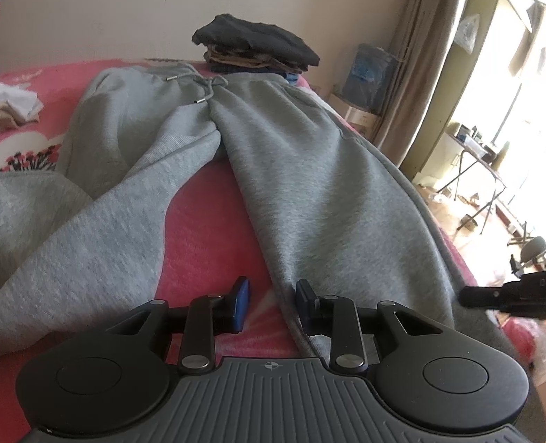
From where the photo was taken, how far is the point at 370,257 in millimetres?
182

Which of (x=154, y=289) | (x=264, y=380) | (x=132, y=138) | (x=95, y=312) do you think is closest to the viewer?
(x=264, y=380)

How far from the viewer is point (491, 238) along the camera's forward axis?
149.7 centimetres

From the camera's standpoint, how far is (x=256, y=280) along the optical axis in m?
0.169

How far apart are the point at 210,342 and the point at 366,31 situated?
1.768 m

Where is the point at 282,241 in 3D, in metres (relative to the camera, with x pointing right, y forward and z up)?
(0.006, 0.172, -0.013)

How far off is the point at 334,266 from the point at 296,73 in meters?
0.566

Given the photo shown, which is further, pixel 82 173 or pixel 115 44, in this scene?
pixel 115 44

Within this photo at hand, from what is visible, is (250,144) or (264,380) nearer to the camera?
(264,380)

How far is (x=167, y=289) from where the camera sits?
0.149 metres

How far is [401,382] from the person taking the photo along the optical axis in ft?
0.165

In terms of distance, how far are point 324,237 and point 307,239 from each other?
14mm

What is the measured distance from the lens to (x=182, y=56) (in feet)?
3.791

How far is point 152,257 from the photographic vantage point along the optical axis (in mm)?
125

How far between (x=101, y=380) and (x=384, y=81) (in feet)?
5.330

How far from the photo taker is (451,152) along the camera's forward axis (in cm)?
146.4

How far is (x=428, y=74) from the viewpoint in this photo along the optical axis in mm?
1079

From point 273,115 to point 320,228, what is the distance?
18.5cm

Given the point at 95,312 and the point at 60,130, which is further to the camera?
the point at 60,130

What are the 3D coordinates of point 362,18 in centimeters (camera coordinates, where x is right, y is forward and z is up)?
(54.0, 115.3, 123.3)

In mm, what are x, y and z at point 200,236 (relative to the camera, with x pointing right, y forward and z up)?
(-53, 184, -11)

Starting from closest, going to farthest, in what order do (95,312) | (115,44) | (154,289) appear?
(95,312) → (154,289) → (115,44)

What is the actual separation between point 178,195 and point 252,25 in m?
0.612
